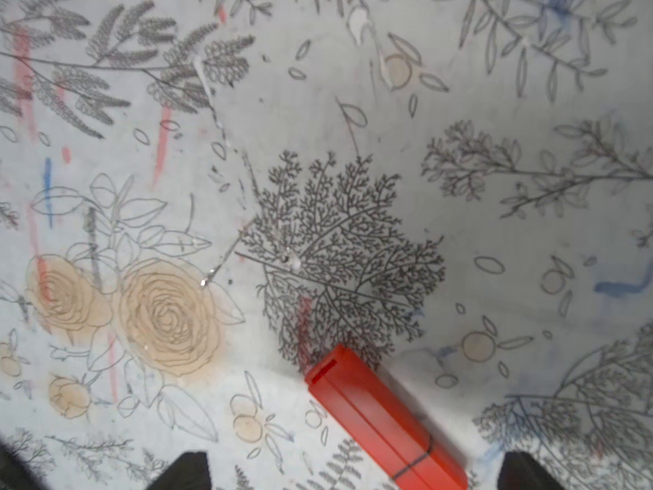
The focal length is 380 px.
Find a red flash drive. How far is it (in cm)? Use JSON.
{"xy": [345, 385], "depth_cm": 11.0}
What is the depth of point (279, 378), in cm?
12.3
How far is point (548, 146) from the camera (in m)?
0.092
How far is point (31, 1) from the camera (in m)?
0.108
